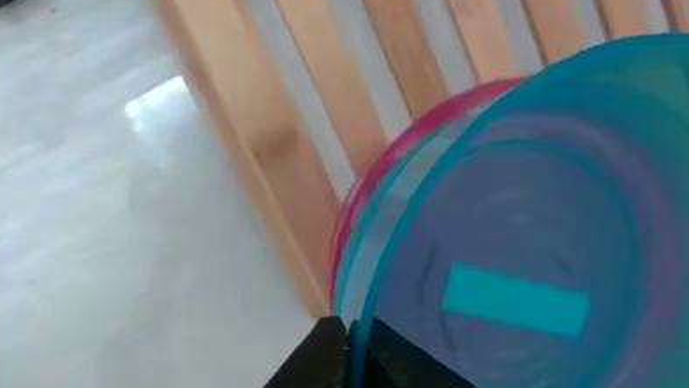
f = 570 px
I'd like the distance from the camera to the point at (173, 337). No need to be exact. Say it as you would aloud.

Thirty-six centimetres.

I'd like the distance from the camera to the point at (117, 22). No need to be exact. Say it as you would aloud.

Thirty-two centimetres.

Distance of the point at (242, 108) from the lens? No need to be exact. Say it as you would aloud.

Eighteen centimetres.

Please report the distance between the lens and the point at (348, 113). No need to be exact. Say it as you would aloud.

Nineteen centimetres.

